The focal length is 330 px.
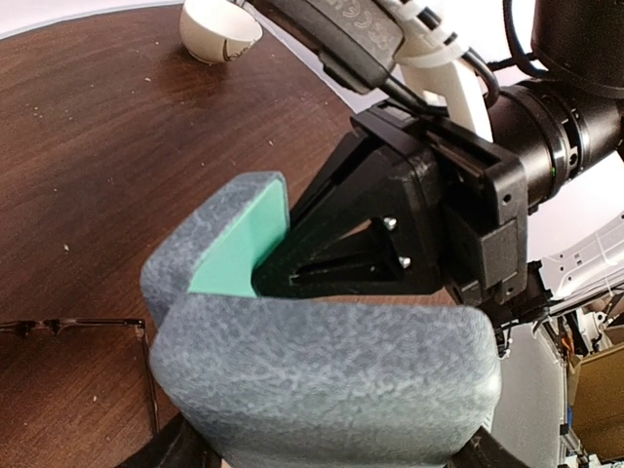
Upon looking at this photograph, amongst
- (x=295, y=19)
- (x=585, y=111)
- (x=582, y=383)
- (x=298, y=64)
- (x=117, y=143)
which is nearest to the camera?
(x=295, y=19)

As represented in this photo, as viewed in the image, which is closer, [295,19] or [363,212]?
[295,19]

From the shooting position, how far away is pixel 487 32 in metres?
0.44

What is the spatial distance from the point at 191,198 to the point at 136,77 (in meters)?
0.18

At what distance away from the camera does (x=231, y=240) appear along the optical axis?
8.4 cm

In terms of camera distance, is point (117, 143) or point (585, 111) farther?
point (117, 143)

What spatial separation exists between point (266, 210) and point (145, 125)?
0.886ft

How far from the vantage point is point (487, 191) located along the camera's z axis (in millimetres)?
91

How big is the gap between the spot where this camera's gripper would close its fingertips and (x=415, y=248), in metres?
0.07

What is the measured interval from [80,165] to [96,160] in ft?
0.05

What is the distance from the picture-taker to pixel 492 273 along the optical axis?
106mm

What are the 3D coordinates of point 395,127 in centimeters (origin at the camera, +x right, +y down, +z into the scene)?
(3.0, -4.7, 12.4)

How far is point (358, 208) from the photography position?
4.42 inches

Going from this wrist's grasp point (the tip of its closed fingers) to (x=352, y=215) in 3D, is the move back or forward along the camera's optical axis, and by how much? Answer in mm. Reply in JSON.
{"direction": "forward", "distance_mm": 21}

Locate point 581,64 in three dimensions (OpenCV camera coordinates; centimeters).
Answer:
(10.0, -6.8, 8.5)

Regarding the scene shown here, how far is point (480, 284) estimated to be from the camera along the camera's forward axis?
113 millimetres

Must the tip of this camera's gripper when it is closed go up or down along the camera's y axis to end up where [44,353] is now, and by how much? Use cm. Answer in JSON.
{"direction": "down", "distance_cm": 2.1}

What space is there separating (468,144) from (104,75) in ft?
1.22

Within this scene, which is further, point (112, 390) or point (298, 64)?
point (298, 64)

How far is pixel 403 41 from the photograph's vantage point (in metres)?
0.09

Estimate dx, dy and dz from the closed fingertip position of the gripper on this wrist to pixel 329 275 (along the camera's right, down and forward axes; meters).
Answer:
(0.002, -0.040, 0.044)

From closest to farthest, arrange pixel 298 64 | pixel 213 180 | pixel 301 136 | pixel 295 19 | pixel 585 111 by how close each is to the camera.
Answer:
pixel 295 19 < pixel 585 111 < pixel 213 180 < pixel 301 136 < pixel 298 64

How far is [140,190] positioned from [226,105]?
0.17 metres

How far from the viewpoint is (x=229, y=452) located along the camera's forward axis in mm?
68

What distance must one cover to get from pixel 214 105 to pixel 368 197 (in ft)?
1.07

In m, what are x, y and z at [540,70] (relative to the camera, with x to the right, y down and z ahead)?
(0.100, -0.078, 0.112)

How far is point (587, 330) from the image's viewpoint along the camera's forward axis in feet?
3.22
